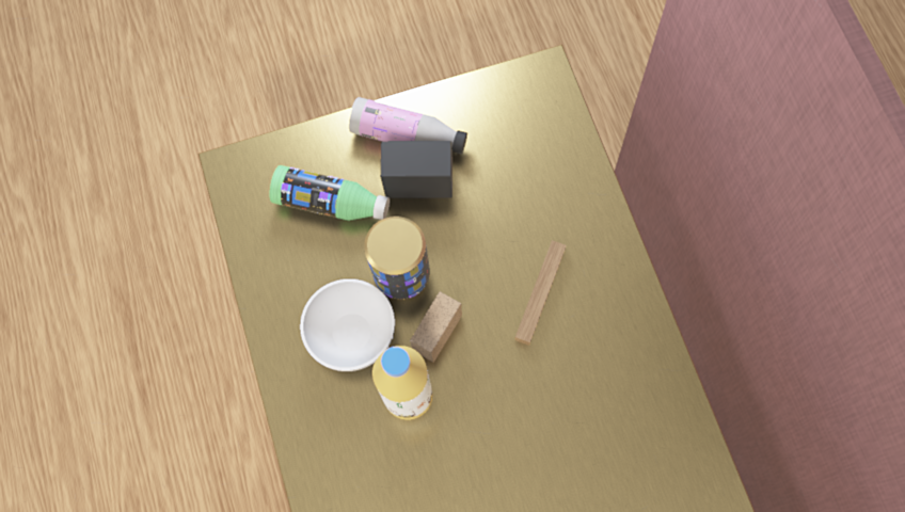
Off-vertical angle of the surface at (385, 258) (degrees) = 90
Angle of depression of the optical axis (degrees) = 71
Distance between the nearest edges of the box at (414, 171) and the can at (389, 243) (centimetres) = 7
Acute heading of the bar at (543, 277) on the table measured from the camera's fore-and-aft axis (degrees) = 26
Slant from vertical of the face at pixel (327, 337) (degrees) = 60
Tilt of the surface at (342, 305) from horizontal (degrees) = 34
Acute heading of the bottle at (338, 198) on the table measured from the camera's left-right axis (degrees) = 14
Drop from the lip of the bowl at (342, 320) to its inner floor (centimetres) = 4
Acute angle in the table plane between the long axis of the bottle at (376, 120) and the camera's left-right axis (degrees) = 17
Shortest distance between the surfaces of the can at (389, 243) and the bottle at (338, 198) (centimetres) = 3
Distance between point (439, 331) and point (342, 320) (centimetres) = 14
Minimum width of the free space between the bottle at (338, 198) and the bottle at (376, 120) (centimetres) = 7
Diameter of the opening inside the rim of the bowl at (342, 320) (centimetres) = 11
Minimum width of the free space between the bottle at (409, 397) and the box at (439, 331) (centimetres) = 2
